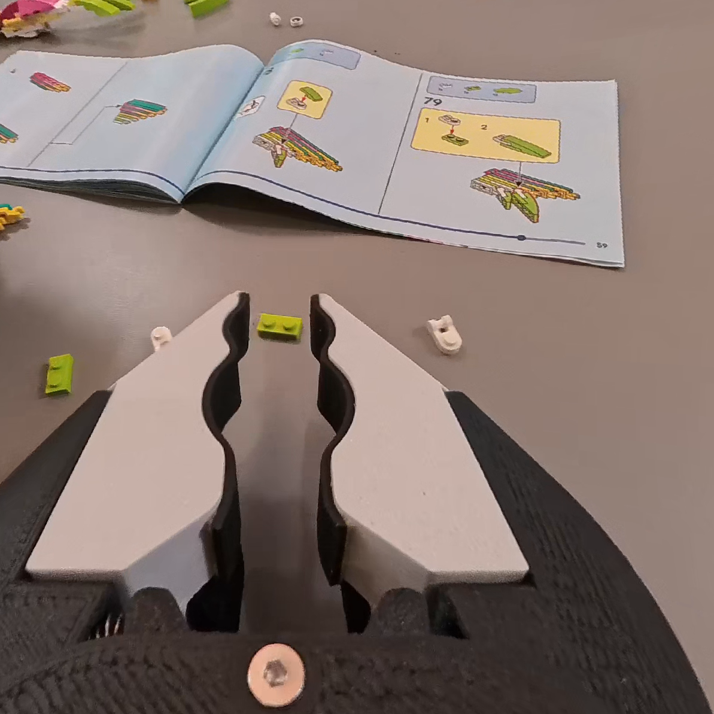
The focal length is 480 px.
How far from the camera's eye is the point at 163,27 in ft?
1.049

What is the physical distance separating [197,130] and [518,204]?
6.37 inches

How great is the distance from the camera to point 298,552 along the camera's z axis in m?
0.142

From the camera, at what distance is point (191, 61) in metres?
0.273

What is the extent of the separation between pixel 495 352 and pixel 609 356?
3.6cm

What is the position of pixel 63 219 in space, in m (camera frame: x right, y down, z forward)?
(-0.146, -0.068, 0.217)

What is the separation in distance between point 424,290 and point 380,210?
0.047 meters

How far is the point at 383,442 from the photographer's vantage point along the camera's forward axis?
0.282 ft

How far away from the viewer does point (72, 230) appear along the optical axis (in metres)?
0.213

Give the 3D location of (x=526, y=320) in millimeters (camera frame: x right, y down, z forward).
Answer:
(60, -14, 187)

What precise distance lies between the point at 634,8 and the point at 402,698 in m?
0.384

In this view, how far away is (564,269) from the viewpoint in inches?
7.87

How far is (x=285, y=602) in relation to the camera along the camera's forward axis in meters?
0.134

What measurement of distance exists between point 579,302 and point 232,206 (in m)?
0.151

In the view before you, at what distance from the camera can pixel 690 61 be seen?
0.274 meters

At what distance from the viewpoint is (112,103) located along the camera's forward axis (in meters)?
0.262

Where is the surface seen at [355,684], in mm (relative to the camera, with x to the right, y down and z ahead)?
(-1, 33, 51)

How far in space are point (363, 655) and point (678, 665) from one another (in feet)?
0.119
